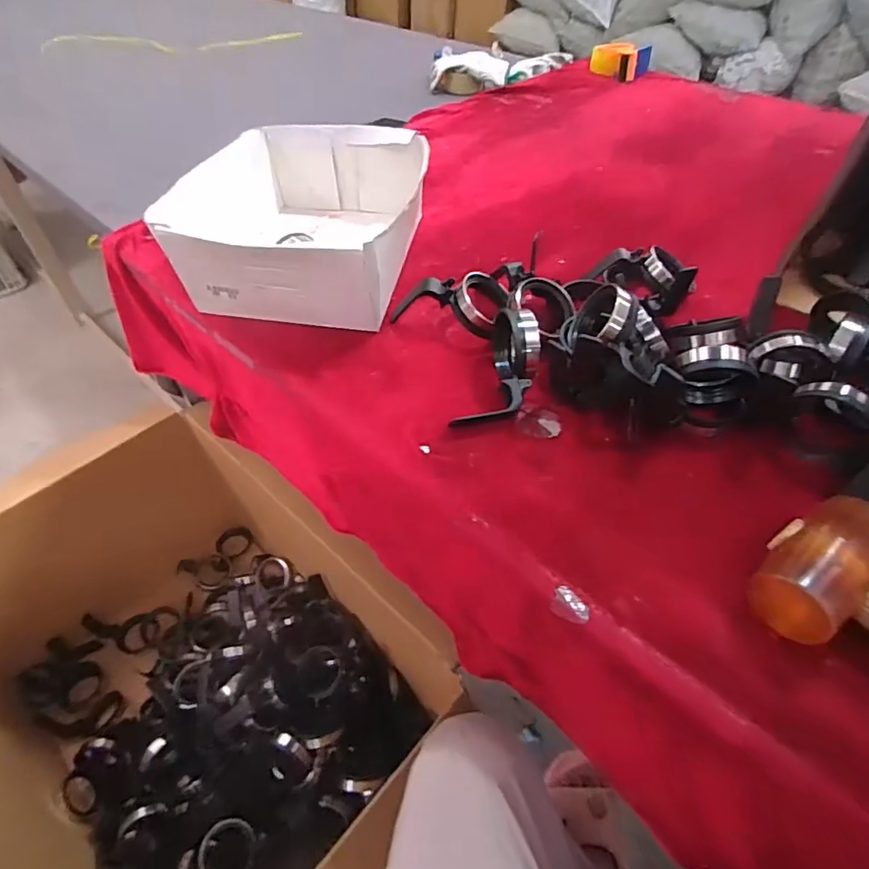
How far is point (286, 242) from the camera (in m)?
0.58
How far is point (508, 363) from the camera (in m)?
0.46
